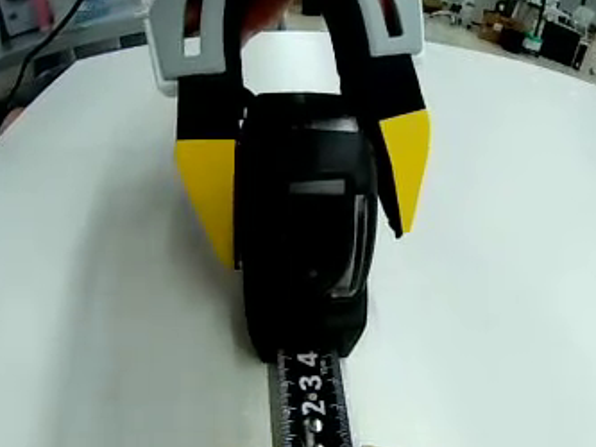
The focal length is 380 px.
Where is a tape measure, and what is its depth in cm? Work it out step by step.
Position in the image: (310, 387)
Edge pixels: (280, 416), (346, 406)
Size in the image = √((346 − 280)² + (416 − 406)²) = 67 px
True size ≈ 2.3 cm
Depth = focal length × true size ÷ size in the image = 380 × 2.3 ÷ 67 = 13.0 cm
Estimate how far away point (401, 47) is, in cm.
11.4
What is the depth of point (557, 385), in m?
0.15
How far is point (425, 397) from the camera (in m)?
0.14
